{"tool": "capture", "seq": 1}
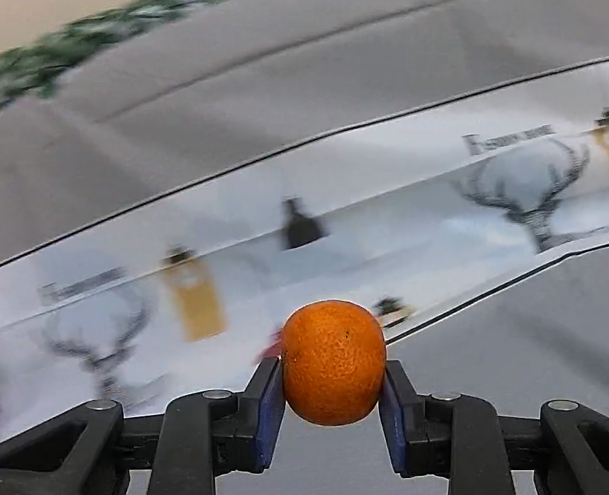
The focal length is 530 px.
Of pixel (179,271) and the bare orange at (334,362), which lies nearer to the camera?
The bare orange at (334,362)
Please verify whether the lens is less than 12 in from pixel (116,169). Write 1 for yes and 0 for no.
0
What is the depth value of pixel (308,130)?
25.3 in
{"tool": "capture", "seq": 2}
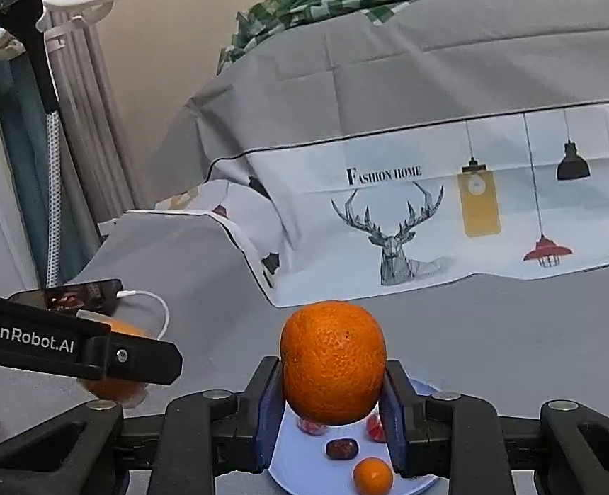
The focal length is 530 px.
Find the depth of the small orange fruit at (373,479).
16.9 in
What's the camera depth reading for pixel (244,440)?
3.7 in
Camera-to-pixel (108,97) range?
48.6 in
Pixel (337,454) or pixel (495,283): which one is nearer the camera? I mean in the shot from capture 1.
Pixel (337,454)
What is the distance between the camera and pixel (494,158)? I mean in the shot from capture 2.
32.3 in
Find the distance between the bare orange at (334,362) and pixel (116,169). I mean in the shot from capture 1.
24.3 in
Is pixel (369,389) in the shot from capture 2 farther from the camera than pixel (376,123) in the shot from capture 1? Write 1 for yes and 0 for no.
0
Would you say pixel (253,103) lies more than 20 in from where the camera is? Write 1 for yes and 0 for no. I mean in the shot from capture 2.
1
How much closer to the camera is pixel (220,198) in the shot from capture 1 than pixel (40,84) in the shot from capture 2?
9.1 in
